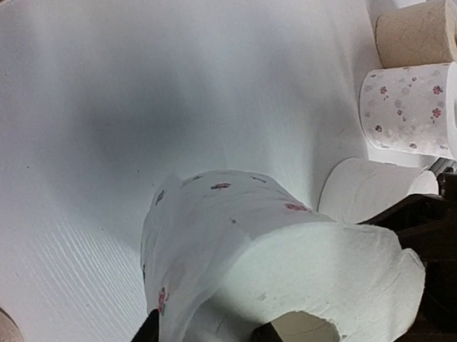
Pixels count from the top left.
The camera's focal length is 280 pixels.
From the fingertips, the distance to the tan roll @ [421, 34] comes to 15 inches.
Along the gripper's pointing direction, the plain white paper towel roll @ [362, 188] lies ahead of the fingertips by 6 inches.
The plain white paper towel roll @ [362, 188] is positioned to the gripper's right.
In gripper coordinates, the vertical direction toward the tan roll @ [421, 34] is up.
